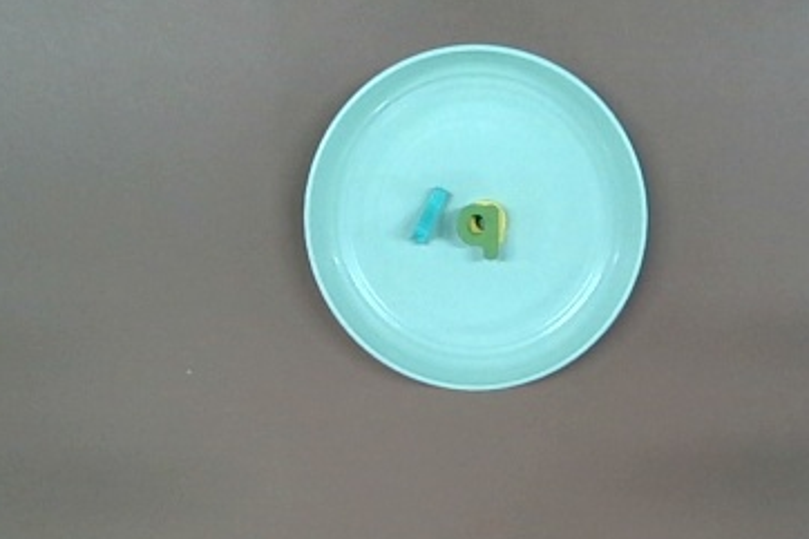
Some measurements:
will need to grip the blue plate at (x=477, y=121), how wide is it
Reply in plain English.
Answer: The blue plate at (x=477, y=121) has a width of 19.9 cm.
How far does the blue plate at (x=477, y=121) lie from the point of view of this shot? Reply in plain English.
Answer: The depth at the blue plate at (x=477, y=121) is 50.3 cm.
